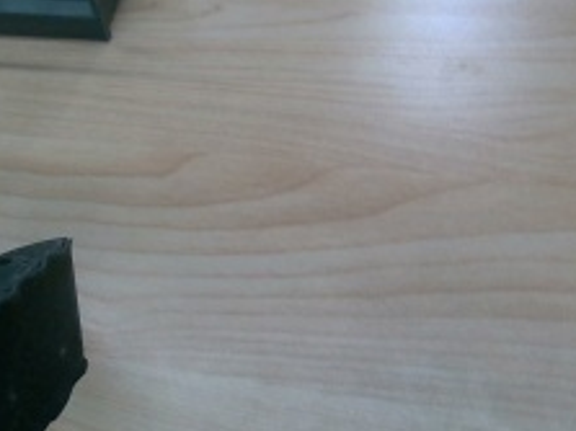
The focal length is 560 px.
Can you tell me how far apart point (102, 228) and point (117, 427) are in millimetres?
72

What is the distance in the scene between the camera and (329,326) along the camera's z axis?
17.3cm

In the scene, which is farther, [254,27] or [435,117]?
[254,27]

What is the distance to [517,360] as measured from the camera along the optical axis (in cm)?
16.3

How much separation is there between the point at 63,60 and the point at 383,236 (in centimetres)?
17.3

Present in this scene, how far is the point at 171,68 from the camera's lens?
9.93 inches

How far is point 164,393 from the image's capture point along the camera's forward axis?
165mm

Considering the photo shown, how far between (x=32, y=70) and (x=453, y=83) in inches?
7.41

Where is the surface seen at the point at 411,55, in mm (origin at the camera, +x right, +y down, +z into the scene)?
(54, -70, 245)

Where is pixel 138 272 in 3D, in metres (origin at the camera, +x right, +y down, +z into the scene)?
(-0.051, 0.019, 0.190)

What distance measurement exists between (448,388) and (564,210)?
0.08 m

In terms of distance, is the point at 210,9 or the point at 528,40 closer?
the point at 528,40

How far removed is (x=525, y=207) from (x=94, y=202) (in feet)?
0.51

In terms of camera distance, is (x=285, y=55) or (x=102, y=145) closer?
(x=102, y=145)

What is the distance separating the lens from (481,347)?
0.17 m

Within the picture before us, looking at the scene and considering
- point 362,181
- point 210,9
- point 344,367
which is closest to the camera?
point 344,367

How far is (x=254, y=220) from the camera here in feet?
0.65

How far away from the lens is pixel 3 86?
25.4cm

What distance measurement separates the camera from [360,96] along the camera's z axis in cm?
23.2

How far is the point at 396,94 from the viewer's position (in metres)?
0.23

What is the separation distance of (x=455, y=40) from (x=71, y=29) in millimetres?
178

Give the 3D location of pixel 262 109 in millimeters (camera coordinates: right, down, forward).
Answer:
(-11, -44, 232)

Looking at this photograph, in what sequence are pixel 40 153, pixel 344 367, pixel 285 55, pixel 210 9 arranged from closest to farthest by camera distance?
pixel 344 367 < pixel 40 153 < pixel 285 55 < pixel 210 9
